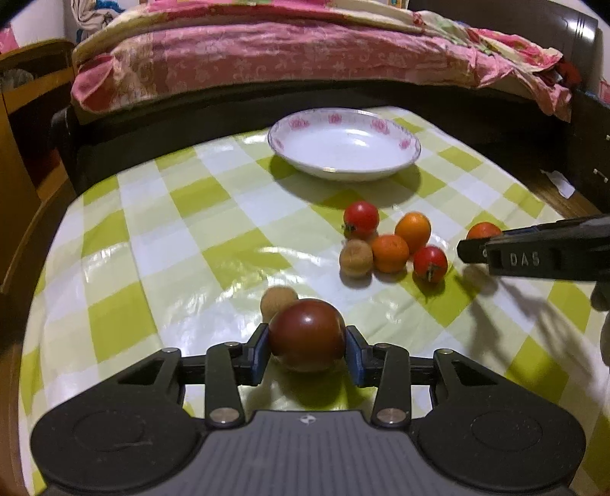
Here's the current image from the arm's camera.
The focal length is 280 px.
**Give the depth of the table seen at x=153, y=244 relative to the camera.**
Approximately 0.224 metres

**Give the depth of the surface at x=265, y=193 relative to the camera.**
Approximately 0.277 metres

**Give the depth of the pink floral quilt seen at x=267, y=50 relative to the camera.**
Approximately 0.316 metres

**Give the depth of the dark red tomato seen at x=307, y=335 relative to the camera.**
Approximately 0.125 metres

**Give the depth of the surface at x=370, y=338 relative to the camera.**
Approximately 0.174 metres

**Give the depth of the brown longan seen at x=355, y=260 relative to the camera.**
Approximately 0.196 metres

